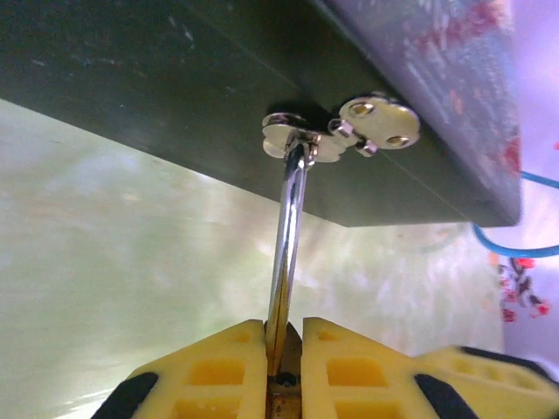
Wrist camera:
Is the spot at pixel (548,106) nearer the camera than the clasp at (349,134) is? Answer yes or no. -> no
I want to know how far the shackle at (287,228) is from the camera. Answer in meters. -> 0.071 meters
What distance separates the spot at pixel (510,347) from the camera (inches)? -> 21.3 inches
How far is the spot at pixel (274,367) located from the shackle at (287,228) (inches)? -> 1.2 inches
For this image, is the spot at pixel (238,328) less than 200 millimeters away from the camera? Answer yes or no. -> yes
